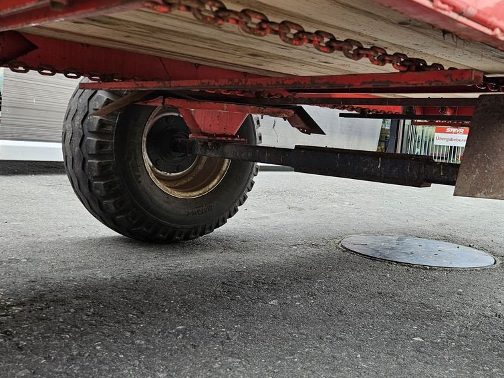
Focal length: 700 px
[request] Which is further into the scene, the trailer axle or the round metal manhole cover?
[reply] the round metal manhole cover
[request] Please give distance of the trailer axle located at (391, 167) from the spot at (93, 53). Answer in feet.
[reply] 3.1 ft
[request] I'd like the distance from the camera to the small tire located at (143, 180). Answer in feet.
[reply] 8.6 ft
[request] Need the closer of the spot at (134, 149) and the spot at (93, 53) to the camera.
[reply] the spot at (93, 53)
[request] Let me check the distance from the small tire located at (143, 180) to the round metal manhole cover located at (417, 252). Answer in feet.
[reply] 3.8 ft
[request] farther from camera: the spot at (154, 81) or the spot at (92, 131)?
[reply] the spot at (92, 131)
